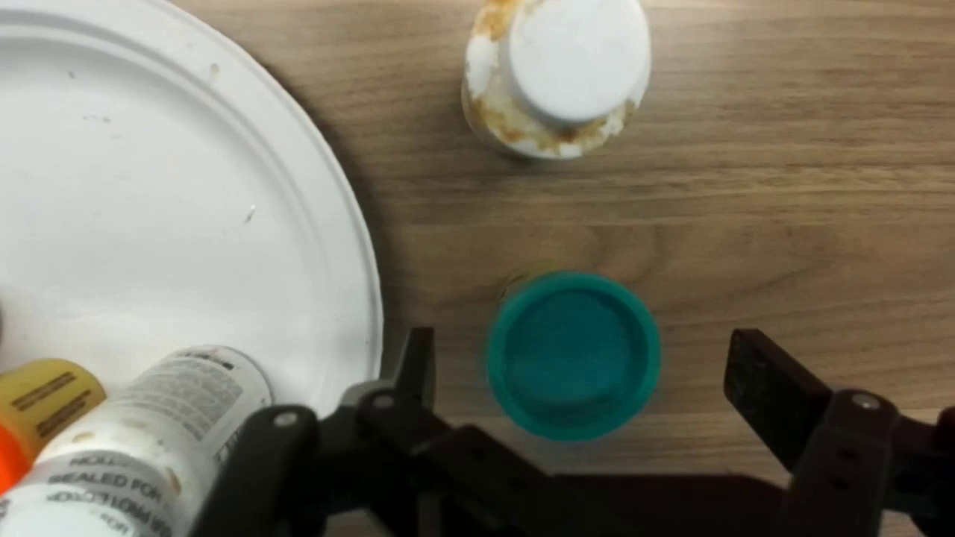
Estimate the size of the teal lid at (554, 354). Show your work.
Real size ~ 5.1 cm
Endpoints: (490, 346), (660, 368)
Size in pixels = sqrt((660 - 490)**2 + (368 - 346)**2) = 171 px
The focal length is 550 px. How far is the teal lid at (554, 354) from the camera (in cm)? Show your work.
Depth = focal length * real size / size in pixels = 550 * 5.1 / 171 = 16.4 cm
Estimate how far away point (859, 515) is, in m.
0.077
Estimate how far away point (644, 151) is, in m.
0.201
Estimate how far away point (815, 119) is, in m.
0.202
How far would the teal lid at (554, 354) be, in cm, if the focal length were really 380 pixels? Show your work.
Depth = focal length * real size / size in pixels = 380 * 5.1 / 171 = 11.3 cm
